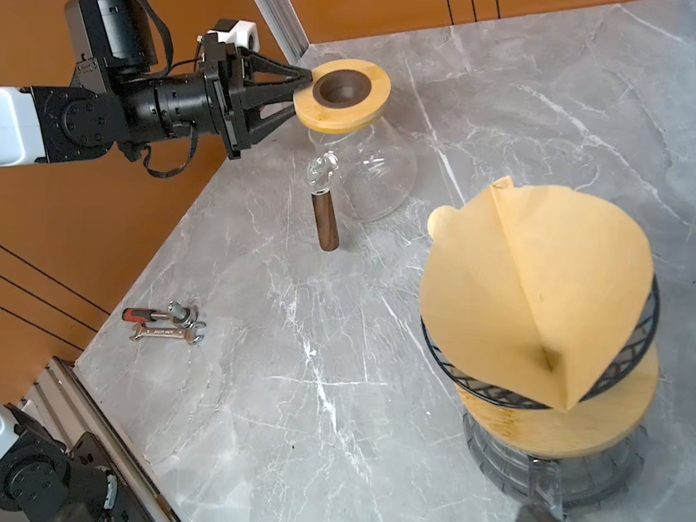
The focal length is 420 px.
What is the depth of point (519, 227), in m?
0.205
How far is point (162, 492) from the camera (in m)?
0.456
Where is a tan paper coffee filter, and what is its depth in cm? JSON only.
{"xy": [538, 268], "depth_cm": 20.8}
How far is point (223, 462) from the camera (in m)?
0.430
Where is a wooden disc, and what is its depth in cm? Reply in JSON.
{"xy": [554, 434], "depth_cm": 20.7}
